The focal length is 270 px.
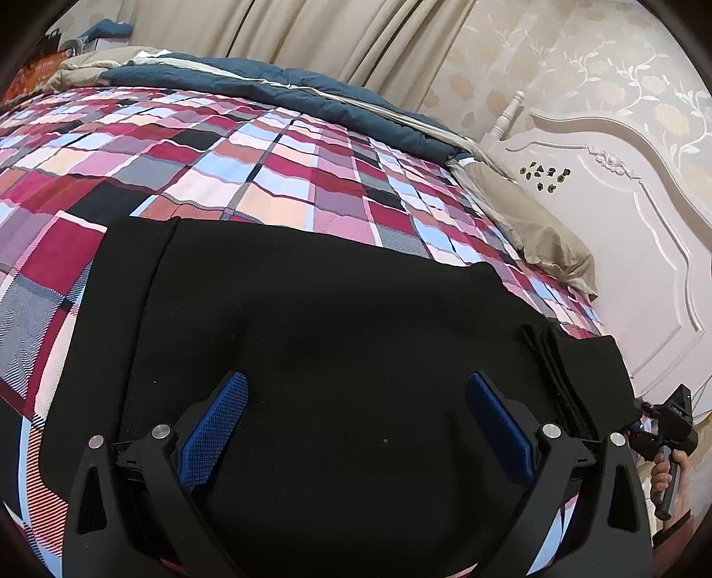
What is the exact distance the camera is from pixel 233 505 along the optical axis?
0.224 ft

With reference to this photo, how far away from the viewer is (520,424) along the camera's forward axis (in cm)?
6.8

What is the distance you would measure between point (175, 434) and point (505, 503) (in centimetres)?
15.8

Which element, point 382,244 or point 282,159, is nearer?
point 382,244

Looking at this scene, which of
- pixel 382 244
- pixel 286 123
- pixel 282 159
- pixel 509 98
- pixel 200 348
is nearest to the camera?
pixel 200 348

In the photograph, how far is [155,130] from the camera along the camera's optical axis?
0.796 ft

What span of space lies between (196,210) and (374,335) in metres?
0.16

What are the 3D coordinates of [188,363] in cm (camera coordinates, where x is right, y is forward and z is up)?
(-7.0, 9.7, -2.7)

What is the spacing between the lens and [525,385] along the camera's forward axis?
18.3 cm

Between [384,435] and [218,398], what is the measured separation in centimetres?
7.4

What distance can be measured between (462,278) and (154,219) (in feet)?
0.79

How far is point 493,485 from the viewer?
0.355ft

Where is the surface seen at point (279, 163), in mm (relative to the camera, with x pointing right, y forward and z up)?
(-96, 303, 169)

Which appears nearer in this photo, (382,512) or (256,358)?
(382,512)

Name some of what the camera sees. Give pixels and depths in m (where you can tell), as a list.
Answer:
- white headboard (623, 231)
- black pants (337, 337): 0.138 m
- bed (276, 169): 0.290 m

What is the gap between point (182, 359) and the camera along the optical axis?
0.316ft

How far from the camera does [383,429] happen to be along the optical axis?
0.12 m

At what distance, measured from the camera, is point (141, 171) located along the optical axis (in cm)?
17.3
